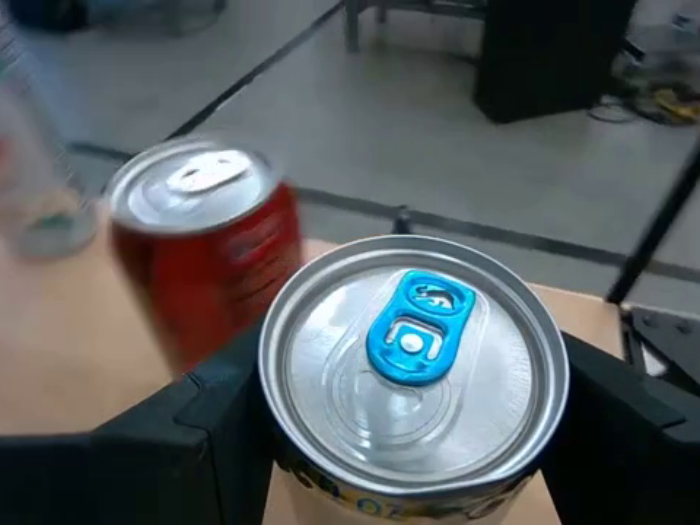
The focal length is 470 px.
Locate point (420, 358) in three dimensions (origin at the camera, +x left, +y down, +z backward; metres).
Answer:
(-0.011, 0.015, -0.076)

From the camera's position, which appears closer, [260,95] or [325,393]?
[325,393]

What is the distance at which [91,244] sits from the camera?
320mm

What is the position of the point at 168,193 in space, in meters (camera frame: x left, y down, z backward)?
(0.058, -0.022, -0.155)

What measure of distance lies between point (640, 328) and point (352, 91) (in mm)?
2324

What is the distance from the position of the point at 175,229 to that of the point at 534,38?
2.18 meters

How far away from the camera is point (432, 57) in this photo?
2.69 m

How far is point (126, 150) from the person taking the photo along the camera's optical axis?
6.692 ft

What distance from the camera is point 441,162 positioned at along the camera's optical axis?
6.437 ft

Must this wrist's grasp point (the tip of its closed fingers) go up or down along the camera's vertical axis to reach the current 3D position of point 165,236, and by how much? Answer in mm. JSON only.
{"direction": "up", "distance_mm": 25}

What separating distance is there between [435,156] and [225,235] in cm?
193.8

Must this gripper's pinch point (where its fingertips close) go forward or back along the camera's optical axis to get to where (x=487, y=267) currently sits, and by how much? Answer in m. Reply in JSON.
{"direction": "back", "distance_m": 0.018}

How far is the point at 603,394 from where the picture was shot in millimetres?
68

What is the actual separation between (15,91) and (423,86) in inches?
95.06

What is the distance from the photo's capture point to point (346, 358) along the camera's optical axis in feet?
0.26

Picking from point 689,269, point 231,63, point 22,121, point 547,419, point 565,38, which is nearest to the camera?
point 547,419

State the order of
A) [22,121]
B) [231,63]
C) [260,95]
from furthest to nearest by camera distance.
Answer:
[231,63]
[260,95]
[22,121]

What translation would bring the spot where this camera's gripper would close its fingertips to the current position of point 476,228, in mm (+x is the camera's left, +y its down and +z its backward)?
(-433, -140, -1556)

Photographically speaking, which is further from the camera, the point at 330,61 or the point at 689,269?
the point at 330,61

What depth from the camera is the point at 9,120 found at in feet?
0.81

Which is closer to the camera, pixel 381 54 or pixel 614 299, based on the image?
pixel 614 299

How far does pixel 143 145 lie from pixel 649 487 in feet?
7.51

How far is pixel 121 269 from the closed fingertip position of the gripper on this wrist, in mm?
99

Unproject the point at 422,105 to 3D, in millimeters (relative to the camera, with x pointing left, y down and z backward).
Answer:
(-356, -770, -2308)

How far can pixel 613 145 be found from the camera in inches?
80.53

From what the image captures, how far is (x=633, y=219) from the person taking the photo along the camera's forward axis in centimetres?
168.9

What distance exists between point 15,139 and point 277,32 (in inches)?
120.53
